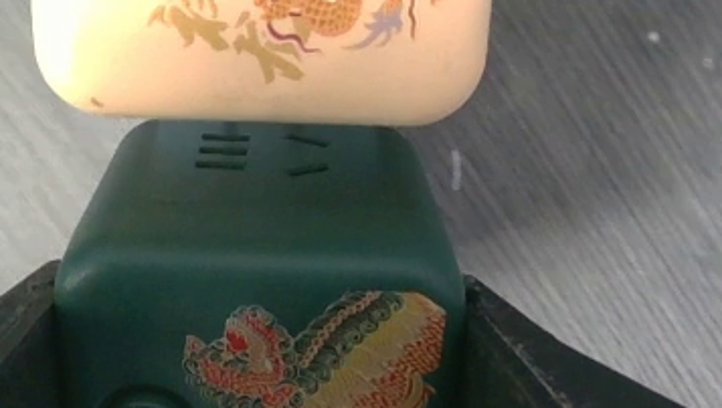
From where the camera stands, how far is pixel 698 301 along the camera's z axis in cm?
20.2

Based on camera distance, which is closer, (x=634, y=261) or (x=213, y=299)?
(x=213, y=299)

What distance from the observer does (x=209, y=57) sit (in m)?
0.103

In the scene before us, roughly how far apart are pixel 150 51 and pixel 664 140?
0.125 metres

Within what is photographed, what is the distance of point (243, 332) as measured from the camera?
11.5cm

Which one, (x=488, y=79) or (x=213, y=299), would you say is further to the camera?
(x=488, y=79)

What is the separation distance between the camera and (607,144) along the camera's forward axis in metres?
0.194

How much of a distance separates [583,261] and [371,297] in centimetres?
10.4

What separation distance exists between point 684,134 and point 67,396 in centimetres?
13.4

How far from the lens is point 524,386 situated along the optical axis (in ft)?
0.316

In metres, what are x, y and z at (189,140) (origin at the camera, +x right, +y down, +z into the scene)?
(-0.028, -0.010, 0.139)

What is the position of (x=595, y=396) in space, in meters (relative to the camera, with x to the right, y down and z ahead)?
(0.024, 0.020, 0.092)

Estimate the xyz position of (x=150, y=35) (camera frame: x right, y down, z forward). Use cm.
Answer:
(-2.5, -2.0, 10.2)

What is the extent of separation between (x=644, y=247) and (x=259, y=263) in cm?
11.6

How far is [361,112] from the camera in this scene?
0.354 feet

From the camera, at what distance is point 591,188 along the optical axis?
0.651 ft

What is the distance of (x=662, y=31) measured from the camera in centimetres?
18.2

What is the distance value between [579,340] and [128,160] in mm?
125

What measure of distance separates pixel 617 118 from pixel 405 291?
9.5 cm

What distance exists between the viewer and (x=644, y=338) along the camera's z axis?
20.9cm
